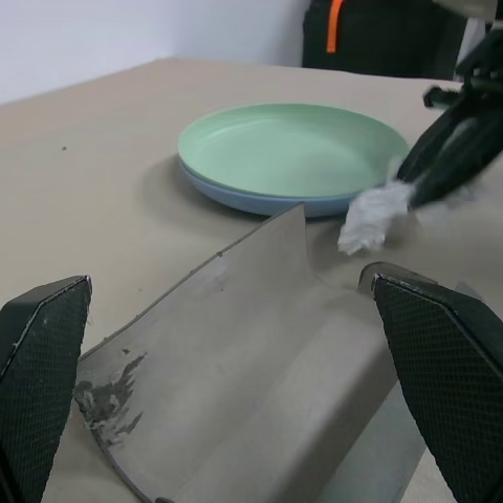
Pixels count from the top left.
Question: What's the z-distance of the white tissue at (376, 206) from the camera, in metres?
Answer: 0.238

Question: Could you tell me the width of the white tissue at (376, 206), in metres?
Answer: 0.026

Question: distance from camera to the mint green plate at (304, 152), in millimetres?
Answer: 386

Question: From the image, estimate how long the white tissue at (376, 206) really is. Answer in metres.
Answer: 0.054

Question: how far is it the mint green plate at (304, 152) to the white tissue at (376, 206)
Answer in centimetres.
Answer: 16.3

